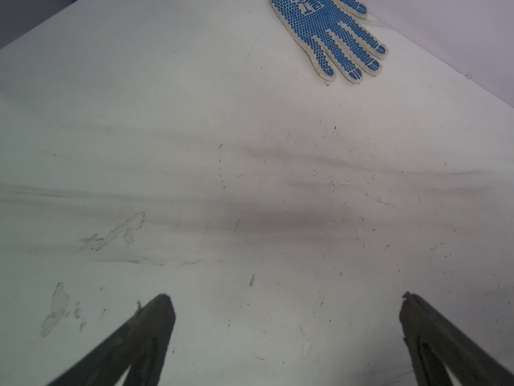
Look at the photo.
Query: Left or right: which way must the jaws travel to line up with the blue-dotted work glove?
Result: Right, that's it.
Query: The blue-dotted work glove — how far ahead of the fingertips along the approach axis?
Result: Approx. 13.1 in.
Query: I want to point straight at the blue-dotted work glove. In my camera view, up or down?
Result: Up, in its own frame.
